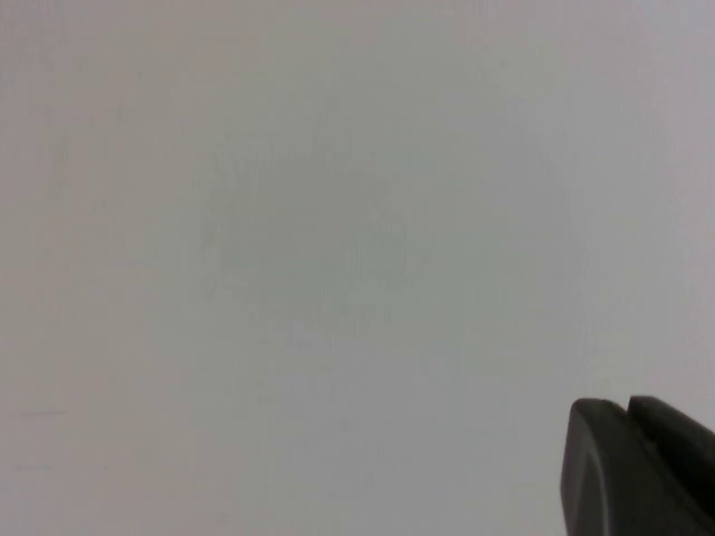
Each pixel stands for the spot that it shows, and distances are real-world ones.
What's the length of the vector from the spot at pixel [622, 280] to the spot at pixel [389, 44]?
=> 7.0 inches
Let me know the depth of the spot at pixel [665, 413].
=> 4.2 inches
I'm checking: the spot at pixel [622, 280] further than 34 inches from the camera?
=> no
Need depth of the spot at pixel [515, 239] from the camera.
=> 14.3 inches
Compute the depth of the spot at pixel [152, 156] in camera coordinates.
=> 14.6 inches
